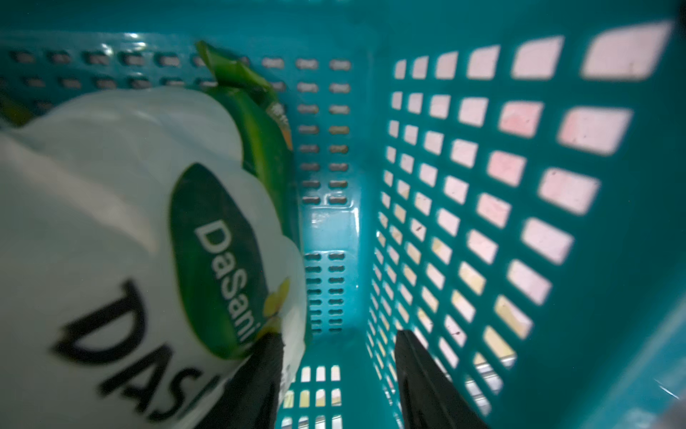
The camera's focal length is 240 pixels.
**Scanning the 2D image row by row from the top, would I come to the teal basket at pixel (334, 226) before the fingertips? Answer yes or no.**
Yes.

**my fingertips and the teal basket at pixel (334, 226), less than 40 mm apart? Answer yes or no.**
No

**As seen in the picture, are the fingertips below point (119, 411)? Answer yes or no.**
No.

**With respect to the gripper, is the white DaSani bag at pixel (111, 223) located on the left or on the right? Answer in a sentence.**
Compared with the jaws, the white DaSani bag at pixel (111, 223) is off to the left.

